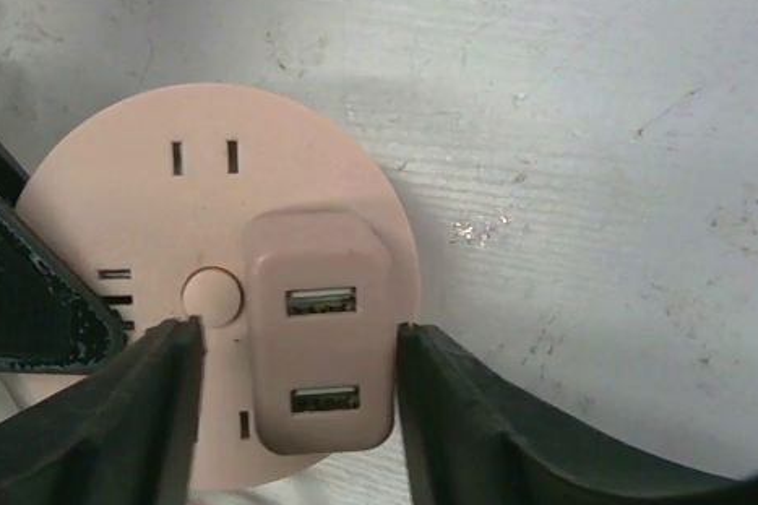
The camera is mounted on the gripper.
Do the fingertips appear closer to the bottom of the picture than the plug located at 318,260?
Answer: yes
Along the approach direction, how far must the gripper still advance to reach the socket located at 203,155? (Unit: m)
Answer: 0.044 meters
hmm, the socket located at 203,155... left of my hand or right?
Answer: left
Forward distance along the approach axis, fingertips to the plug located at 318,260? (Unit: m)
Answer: 0.008 meters
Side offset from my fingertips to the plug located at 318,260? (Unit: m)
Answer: 0.005 meters to the right
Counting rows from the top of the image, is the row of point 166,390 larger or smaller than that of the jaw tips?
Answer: larger
